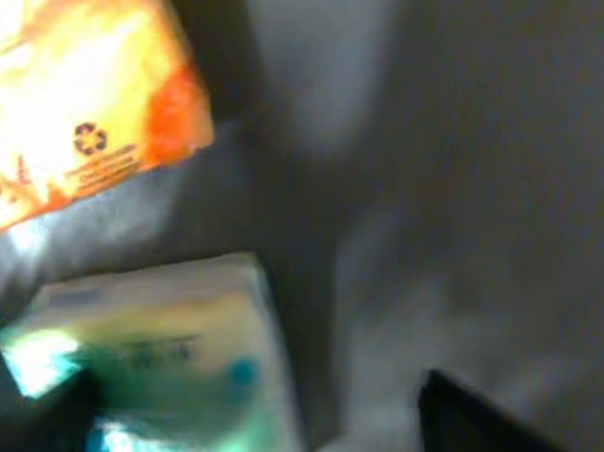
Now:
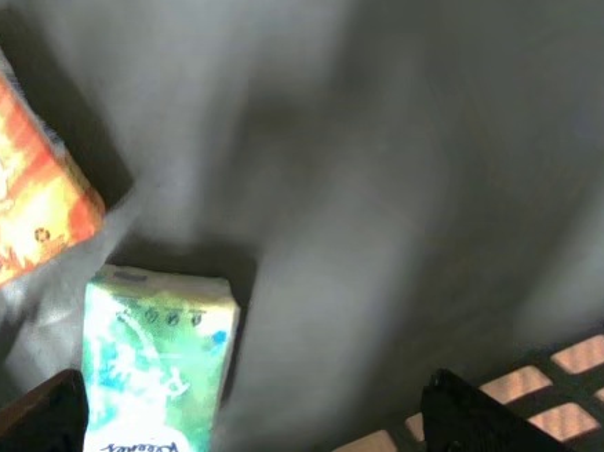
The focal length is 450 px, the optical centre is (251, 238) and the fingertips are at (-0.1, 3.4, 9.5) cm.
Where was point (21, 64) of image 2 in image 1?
out of view
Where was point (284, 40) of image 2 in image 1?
out of view
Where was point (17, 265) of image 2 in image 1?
[31, 196]
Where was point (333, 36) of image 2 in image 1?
out of view
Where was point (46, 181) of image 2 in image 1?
[112, 15]
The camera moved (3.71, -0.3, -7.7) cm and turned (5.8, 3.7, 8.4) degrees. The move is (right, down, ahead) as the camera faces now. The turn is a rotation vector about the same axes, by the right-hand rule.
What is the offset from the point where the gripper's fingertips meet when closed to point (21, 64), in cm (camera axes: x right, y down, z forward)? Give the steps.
In image 1: out of view, so can't triangulate
Depth by eye ≈ 15.3 cm
Right of the camera = (x - centre x) * depth / focal length = (21 - 251) * 15.3 / 450 = -7.8 cm
Down from the camera = (y - centre y) * depth / focal length = (64 - 238) * 15.3 / 450 = -5.9 cm
From the fingertips = (right, down, depth) - fingertips = (-7.8, -5.9, 15.3) - (-0.1, 3.4, 9.5) = (-7.7, -9.3, 5.8) cm
If I closed now, would that point be between the fingertips? no
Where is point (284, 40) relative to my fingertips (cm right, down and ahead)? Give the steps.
In image 1: out of view, so can't triangulate
Depth by eye ≈ 16.3 cm
Right of the camera = (x - centre x) * depth / focal length = (284 - 251) * 16.3 / 450 = 1.2 cm
Down from the camera = (y - centre y) * depth / focal length = (40 - 238) * 16.3 / 450 = -7.2 cm
From the fingertips = (right, down, depth) - fingertips = (1.2, -7.2, 16.3) - (-0.1, 3.4, 9.5) = (1.3, -10.6, 6.8) cm
If I closed now, would that point be between the fingertips? no
